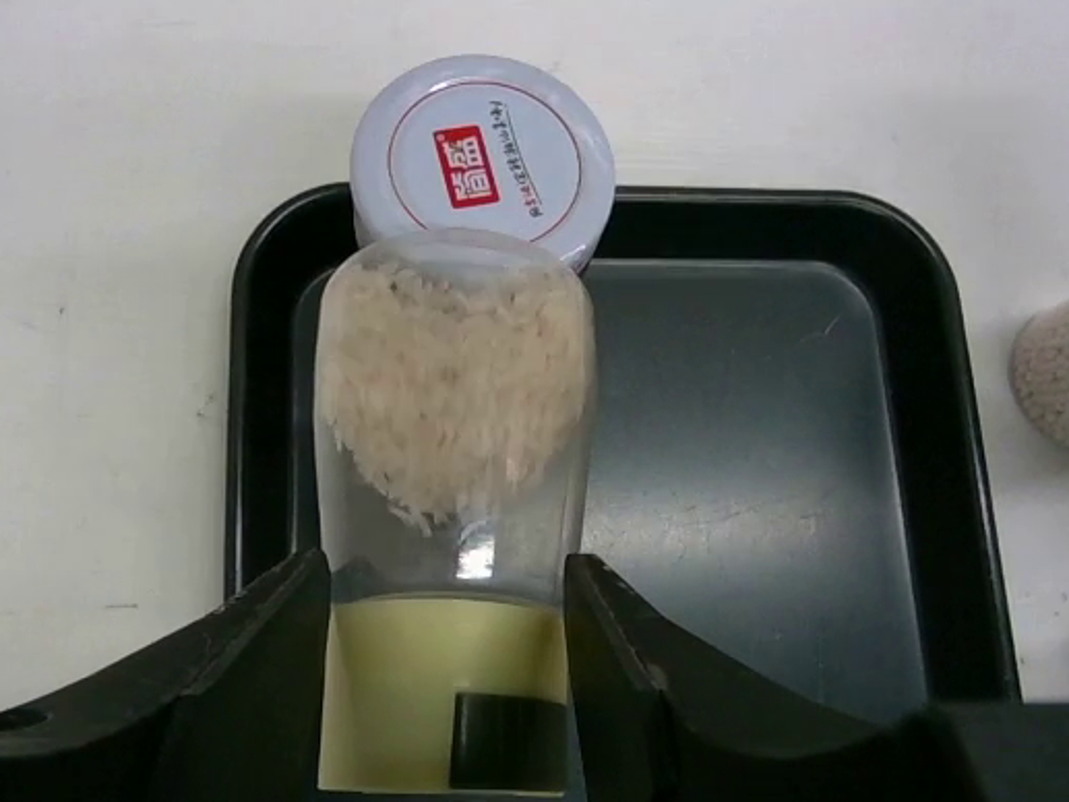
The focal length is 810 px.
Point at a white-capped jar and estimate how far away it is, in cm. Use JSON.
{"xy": [474, 141], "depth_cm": 18.5}
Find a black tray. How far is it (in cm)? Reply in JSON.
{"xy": [786, 492], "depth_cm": 27.7}
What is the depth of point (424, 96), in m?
0.186
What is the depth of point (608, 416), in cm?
27.6
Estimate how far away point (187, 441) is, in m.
0.263
